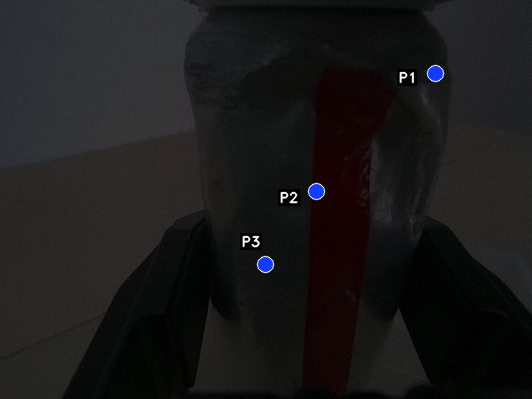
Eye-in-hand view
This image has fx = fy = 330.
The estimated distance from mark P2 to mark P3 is 1.9 cm.
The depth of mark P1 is 6.1 cm.
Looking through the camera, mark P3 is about 6.8 cm away.
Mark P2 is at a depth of 6.2 cm.
